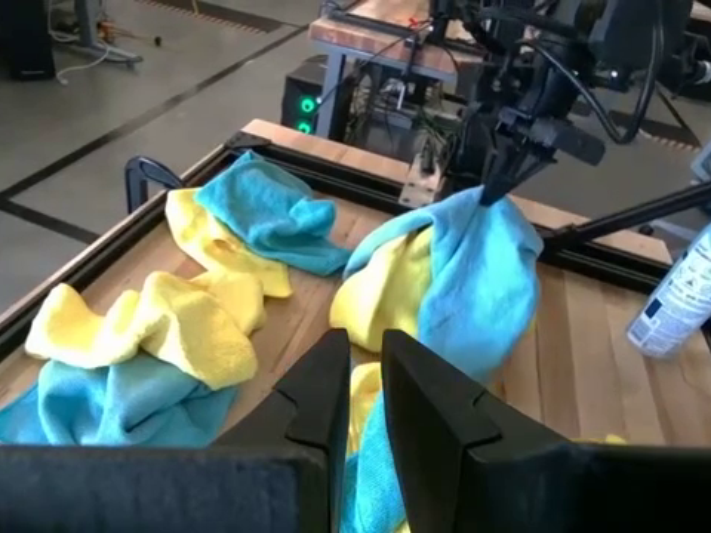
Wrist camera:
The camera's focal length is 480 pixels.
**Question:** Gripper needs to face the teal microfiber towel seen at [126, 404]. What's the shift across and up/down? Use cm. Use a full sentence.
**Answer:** For a straight-on approach to the teal microfiber towel seen at [126, 404], shift the end effector 16.0 cm to the left and 16.1 cm down.

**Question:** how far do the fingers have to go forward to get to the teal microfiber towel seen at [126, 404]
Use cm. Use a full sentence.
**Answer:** For the fingertips to be even with the teal microfiber towel seen at [126, 404], the arm must advance 20.4 cm.

